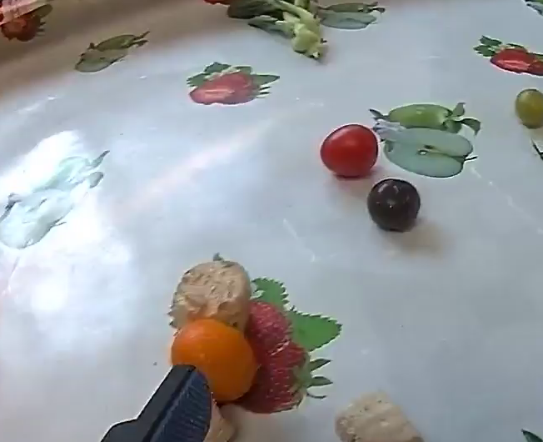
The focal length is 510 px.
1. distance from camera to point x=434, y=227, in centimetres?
24.6 centimetres.
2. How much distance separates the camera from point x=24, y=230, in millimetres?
255 millimetres.
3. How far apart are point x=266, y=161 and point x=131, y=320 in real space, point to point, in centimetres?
12.4 centimetres.
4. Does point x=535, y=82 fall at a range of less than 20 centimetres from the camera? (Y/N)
N.
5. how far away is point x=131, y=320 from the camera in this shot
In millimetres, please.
209 millimetres.
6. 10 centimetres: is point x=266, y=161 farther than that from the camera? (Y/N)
Y.
